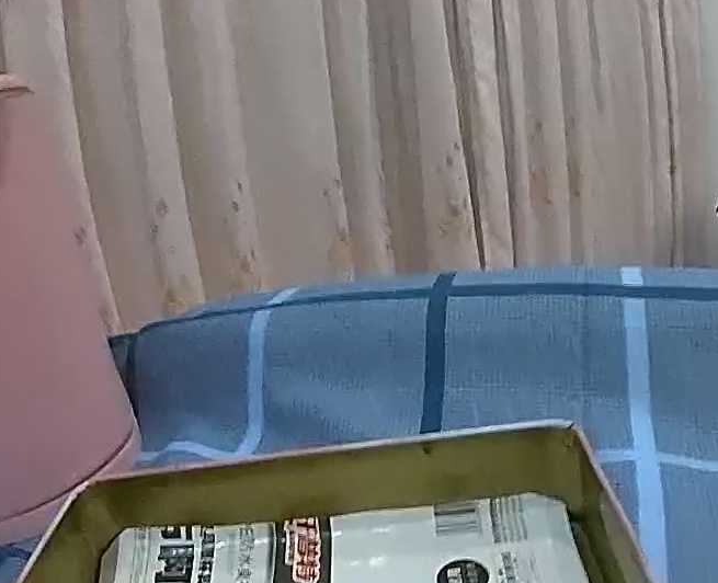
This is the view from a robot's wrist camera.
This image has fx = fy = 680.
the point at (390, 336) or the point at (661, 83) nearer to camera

the point at (390, 336)

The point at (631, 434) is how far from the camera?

293 mm

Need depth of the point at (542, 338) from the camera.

339 mm

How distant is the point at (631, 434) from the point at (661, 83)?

2099 mm

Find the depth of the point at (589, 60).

1830 mm

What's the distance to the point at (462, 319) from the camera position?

358 mm

